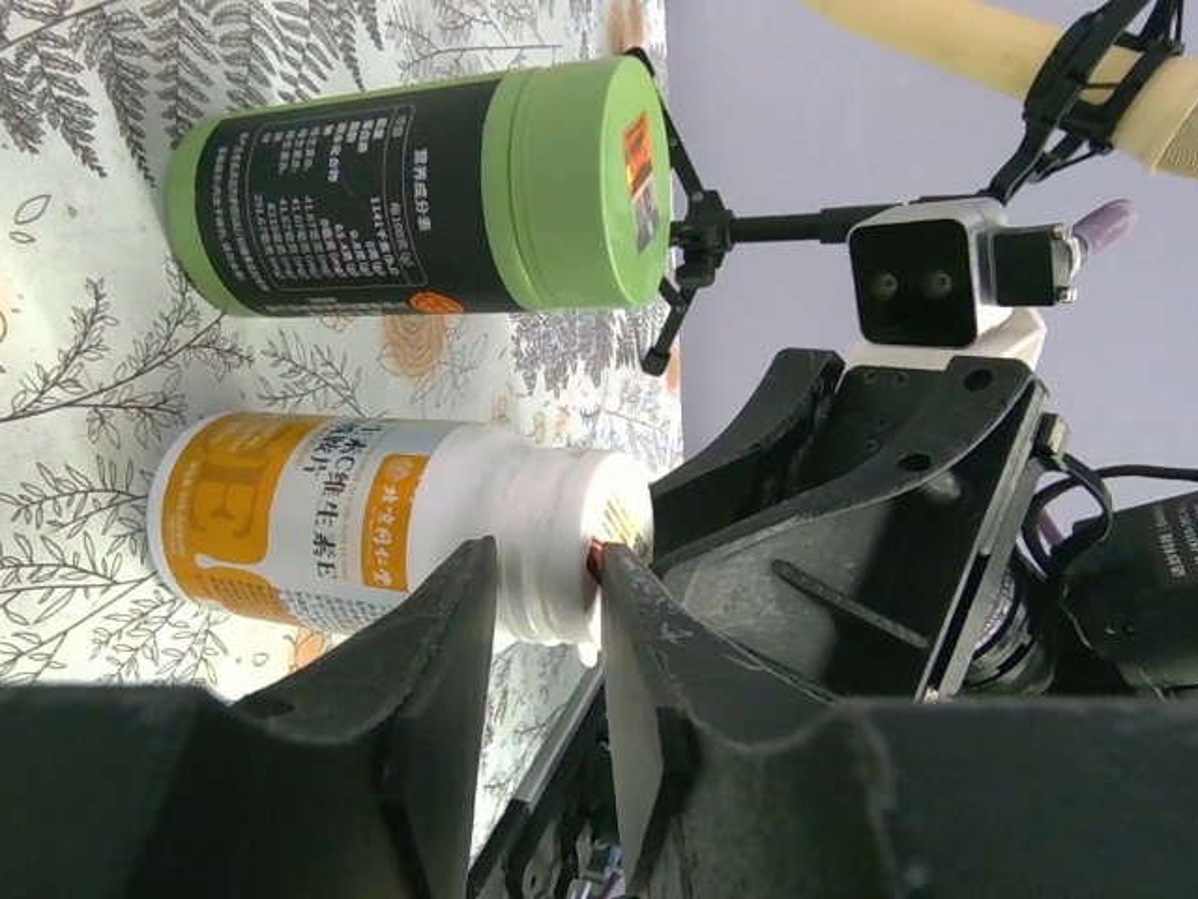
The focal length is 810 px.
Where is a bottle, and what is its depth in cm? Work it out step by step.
Location: (465, 195)
Opposite edges: (407, 88), (431, 311)
Span in the image = √((431 − 407)² + (311 − 88)²) = 224 px
Real span ≈ 4.5 cm
Distance from the camera = focal length × real span ÷ span in the image = 810 × 4.5 ÷ 224 = 16.3 cm
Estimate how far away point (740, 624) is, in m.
0.183
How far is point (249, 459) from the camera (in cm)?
17.3
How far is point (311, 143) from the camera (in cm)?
16.7
